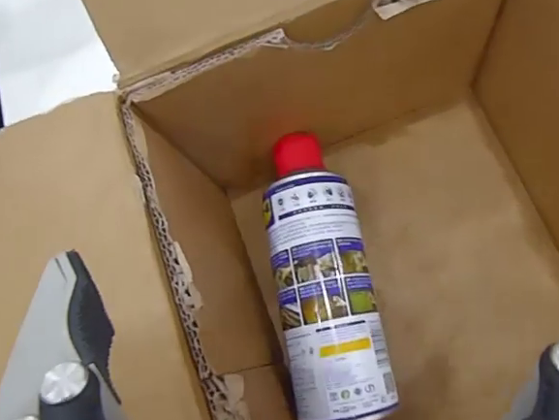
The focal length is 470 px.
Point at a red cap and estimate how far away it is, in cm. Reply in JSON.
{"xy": [297, 152], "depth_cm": 32.5}
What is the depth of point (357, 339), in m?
0.278
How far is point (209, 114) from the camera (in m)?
0.269
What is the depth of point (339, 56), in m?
0.265
